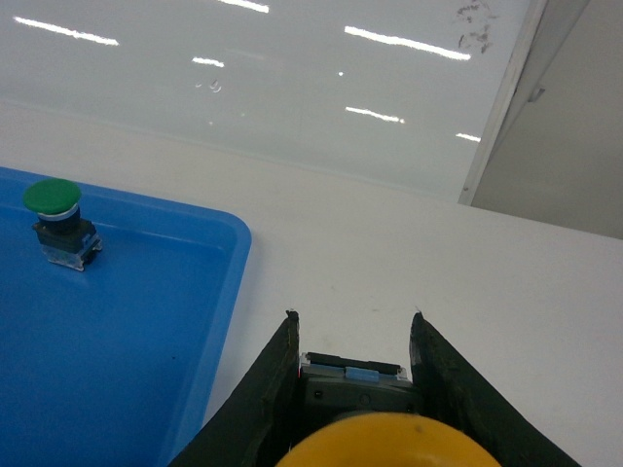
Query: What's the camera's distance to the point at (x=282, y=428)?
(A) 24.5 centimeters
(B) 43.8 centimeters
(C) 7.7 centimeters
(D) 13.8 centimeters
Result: (C)
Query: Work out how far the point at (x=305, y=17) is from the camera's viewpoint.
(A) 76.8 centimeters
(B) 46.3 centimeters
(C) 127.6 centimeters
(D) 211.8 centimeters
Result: (B)
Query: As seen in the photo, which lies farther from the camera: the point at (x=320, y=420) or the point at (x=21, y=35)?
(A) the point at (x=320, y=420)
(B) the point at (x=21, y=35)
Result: (B)
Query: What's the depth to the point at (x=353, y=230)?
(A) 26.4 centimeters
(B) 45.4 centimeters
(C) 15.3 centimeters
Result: (B)
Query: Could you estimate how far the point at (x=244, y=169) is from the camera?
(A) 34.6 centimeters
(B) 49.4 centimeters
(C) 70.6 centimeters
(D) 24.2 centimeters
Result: (B)
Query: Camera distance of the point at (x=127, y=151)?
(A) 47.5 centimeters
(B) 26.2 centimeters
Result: (A)
